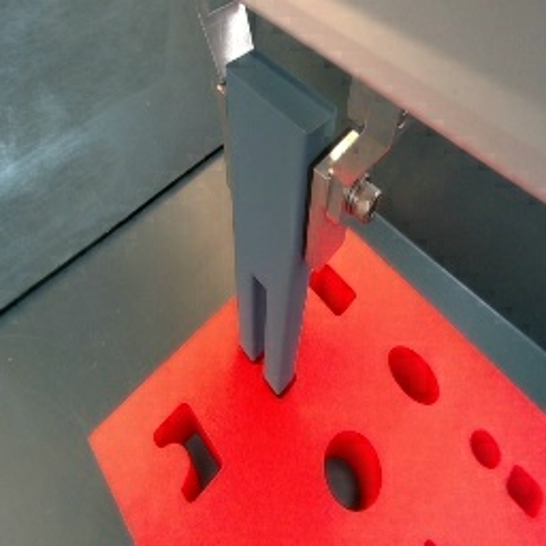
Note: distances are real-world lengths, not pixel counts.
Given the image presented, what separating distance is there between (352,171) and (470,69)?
0.145 ft

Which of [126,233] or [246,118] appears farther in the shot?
[126,233]

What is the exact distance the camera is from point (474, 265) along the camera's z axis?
31.7cm

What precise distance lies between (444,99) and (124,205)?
339 millimetres

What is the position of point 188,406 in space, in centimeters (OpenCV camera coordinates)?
(-5.2, 6.6, 22.0)

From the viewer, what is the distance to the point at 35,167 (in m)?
0.309

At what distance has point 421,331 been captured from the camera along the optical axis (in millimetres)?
247

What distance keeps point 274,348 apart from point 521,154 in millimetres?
145

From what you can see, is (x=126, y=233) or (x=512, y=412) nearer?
(x=512, y=412)

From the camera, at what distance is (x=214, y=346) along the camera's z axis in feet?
0.778

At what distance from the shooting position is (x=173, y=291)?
316 millimetres

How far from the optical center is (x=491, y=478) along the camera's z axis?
202 mm

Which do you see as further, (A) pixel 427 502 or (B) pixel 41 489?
(B) pixel 41 489

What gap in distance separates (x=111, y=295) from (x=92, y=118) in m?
0.139

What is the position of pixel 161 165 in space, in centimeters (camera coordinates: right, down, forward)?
(-11.8, -9.0, 37.0)

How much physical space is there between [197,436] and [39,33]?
0.317 meters

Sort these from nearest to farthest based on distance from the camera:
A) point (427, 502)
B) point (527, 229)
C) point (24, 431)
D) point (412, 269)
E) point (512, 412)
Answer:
point (427, 502) → point (512, 412) → point (24, 431) → point (527, 229) → point (412, 269)

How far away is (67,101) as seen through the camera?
0.324 meters

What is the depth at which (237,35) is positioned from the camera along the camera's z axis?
120 millimetres

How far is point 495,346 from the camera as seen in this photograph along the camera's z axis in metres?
0.300

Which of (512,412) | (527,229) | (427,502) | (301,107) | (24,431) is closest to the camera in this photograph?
(301,107)

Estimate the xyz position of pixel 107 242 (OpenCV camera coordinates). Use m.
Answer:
(-0.164, -0.024, 0.340)

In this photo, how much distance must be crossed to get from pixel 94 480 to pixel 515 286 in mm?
371
